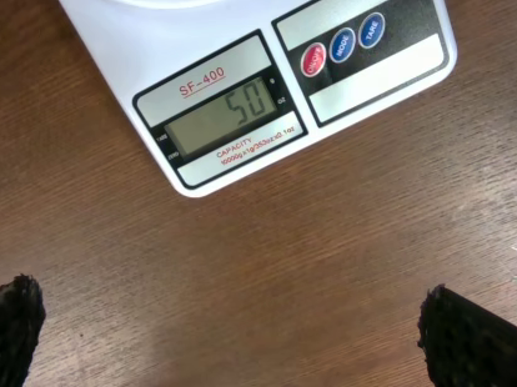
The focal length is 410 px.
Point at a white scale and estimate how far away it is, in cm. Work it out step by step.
Position in the image: (256, 48)
Opposite edges: (99, 67), (452, 67)
Size in pixels = 452 - 99 = 353 px
True size: about 16.5 cm
Depth = focal length * true size / size in pixels = 410 * 16.5 / 353 = 19.2 cm
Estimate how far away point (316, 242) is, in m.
0.234
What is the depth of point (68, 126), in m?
0.218
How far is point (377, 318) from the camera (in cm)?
24.7
